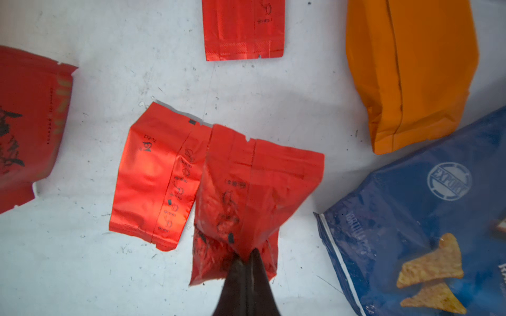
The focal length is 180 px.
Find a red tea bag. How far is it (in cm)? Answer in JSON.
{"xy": [243, 24], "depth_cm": 11.8}
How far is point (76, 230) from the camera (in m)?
0.145
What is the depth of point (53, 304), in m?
0.154
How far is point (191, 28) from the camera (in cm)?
12.5
